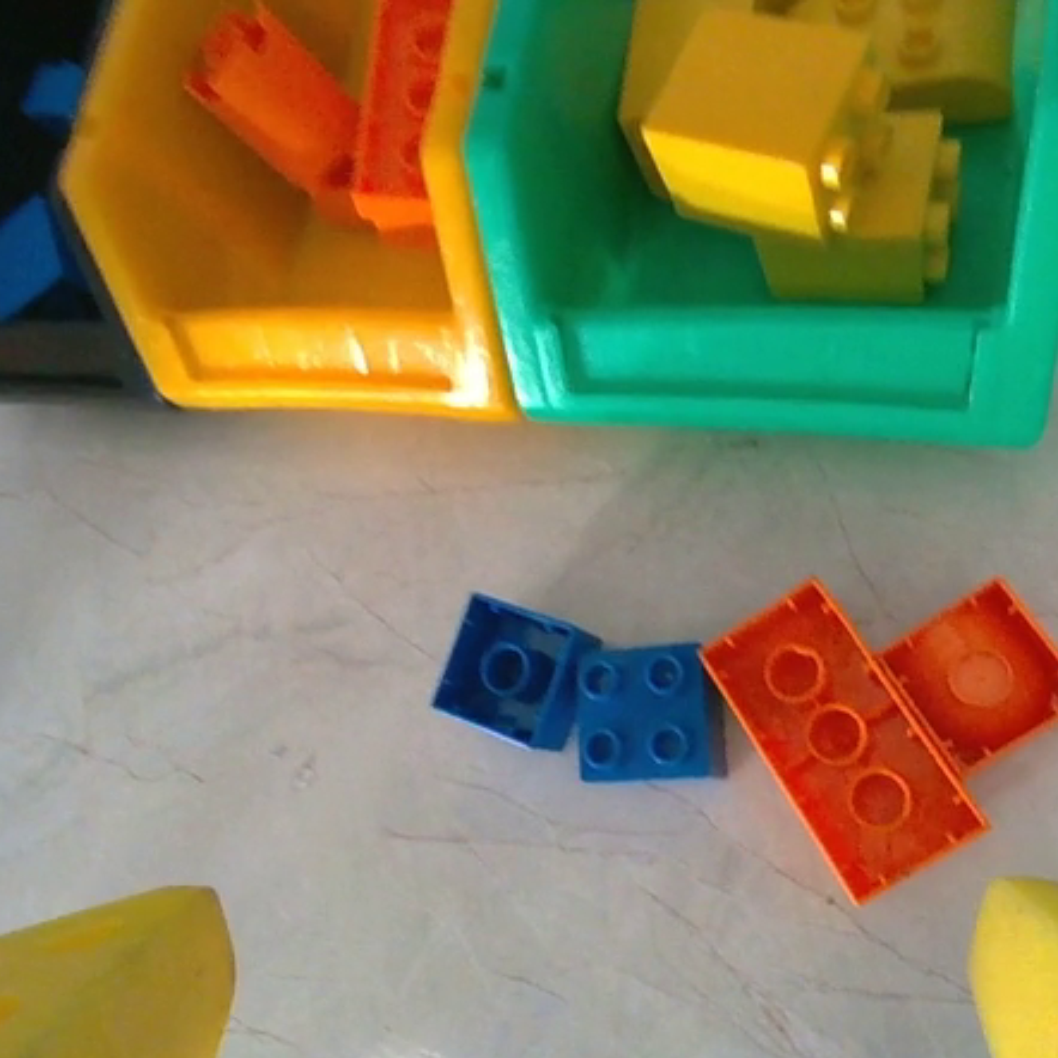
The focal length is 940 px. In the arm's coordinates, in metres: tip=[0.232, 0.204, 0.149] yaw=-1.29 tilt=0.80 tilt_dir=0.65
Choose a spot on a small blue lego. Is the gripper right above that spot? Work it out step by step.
Small blue lego: pixel (53, 96)
Going straight down, the gripper lands at: (804, 882)
Error right in the picture ≈ -0.241 m
Error up in the picture ≈ 0.269 m
Picture right, in the arm's axes = (cos(yaw), sin(yaw)) = (cos(-1.29), sin(-1.29)) = (0.277, -0.961)
Picture up, in the arm's axes = (-sin(yaw), cos(yaw)) = (0.961, 0.277)
Move = error right × picture right + error up × picture up = -0.241 × (0.277, -0.961) + 0.269 × (0.961, 0.277) = (0.192, 0.306) m
New position = tip + move = (0.232, 0.204) + (0.192, 0.306) = (0.424, 0.510) m
Distance to move = √(0.192² + 0.306²) = 0.361 m
Lined up (within 0.02 m)? 0.361 ≥ 0.02, so no
